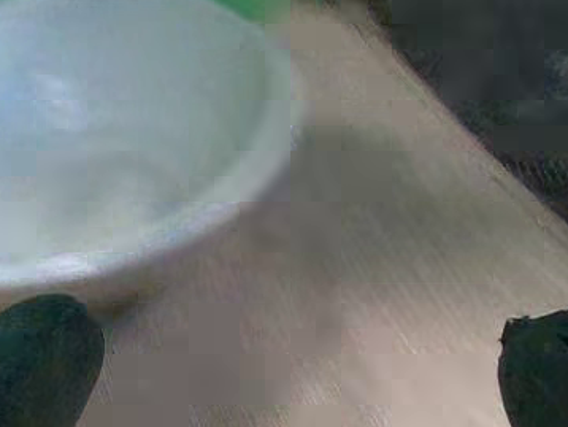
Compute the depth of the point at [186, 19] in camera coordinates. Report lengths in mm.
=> 260 millimeters
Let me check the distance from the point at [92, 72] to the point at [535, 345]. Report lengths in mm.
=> 229 millimeters
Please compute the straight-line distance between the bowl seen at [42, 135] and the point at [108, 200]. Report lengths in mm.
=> 43 millimeters
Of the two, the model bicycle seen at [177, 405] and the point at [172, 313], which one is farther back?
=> not visible
